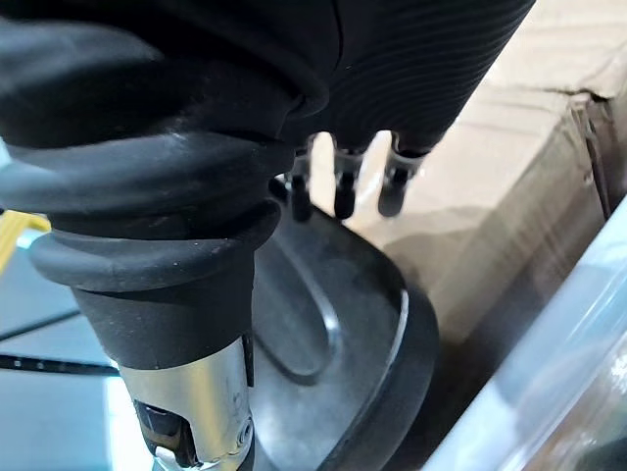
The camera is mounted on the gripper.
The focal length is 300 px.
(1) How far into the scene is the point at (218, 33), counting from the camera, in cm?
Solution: Approx. 4.1 cm.
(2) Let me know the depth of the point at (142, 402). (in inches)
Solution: Approx. 3.1 in.
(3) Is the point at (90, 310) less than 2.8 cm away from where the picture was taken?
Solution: No.
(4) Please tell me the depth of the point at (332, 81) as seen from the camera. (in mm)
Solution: Approx. 68 mm.
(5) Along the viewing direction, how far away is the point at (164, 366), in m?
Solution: Approx. 0.073 m.
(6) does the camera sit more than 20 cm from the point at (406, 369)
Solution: No.
